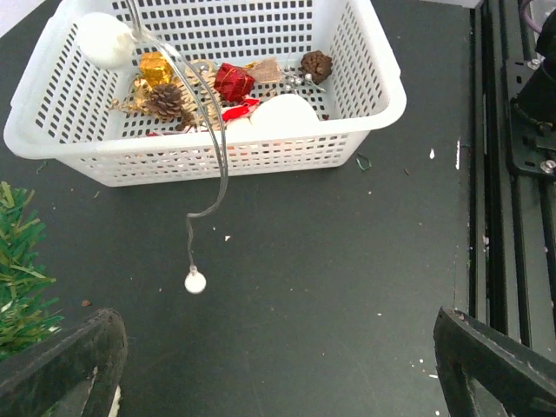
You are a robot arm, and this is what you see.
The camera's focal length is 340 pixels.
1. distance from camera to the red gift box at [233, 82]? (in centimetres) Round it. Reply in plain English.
From where the picture was taken, the red gift box at [233, 82] is about 40 cm away.
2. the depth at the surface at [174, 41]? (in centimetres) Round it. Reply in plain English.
The distance between the lens and the surface at [174, 41] is 44 cm.
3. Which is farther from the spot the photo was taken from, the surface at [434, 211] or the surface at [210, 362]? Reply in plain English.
Of the surface at [434, 211] and the surface at [210, 362], the one with the larger depth is the surface at [434, 211].
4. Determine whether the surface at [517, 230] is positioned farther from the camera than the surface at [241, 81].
No.
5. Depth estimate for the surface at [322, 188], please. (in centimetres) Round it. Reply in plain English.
As far as I can tell, the surface at [322, 188] is 37 cm from the camera.
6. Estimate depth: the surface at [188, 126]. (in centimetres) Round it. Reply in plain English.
The surface at [188, 126] lies at roughly 41 cm from the camera.
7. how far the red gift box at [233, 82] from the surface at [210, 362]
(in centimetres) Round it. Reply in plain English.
From the red gift box at [233, 82] to the surface at [210, 362] it is 30 cm.
